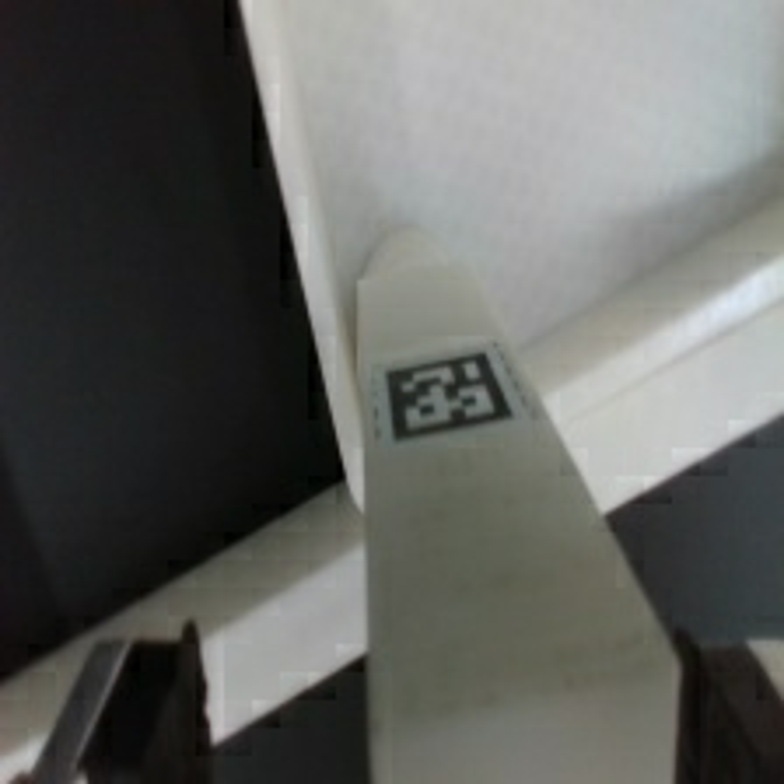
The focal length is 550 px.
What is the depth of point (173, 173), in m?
0.167
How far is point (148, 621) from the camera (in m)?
0.185
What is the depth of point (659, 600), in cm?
21.3
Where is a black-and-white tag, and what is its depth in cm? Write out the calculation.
Pixel: (446, 390)
Opposite edges: (391, 405), (497, 384)
Size in pixels = √((497 − 391)² + (405 − 384)²) = 108 px
Real size ≈ 1.9 cm
Depth = focal length × real size / size in pixels = 550 × 1.9 / 108 = 9.7 cm
